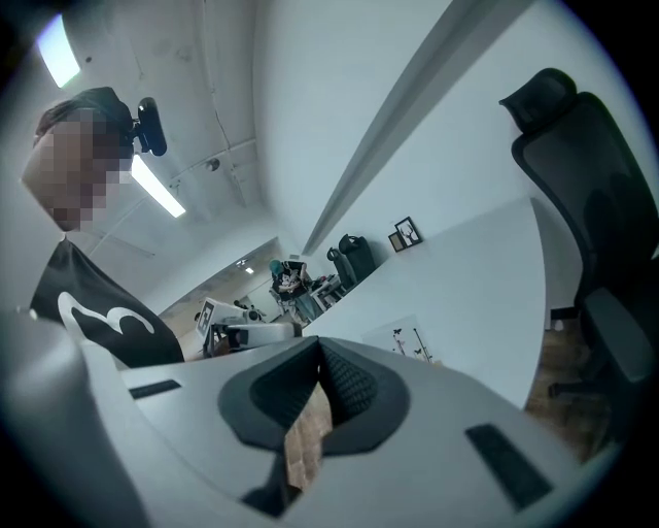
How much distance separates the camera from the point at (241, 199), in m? roughly 2.886 m
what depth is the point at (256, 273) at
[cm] roughly 455.1 cm
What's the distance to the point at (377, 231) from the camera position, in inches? roughly 51.5 in
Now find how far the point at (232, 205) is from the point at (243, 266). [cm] roughly 205.5 cm
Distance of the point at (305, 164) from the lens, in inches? roughly 51.8 in
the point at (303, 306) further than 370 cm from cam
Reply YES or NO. NO
